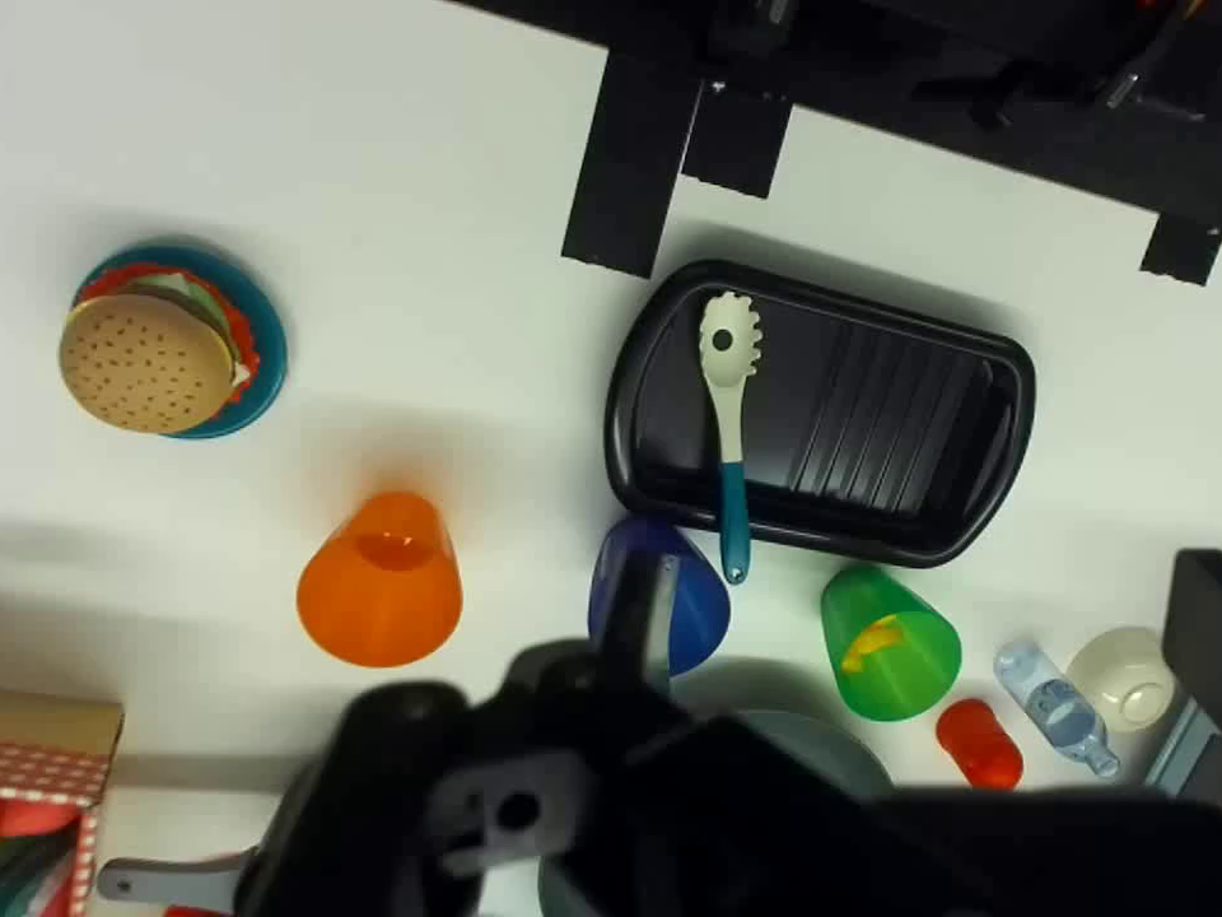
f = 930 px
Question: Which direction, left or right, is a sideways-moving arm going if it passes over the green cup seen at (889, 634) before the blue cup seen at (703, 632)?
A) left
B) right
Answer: A

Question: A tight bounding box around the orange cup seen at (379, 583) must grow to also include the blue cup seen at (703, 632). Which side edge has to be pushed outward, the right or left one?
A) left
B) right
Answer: B

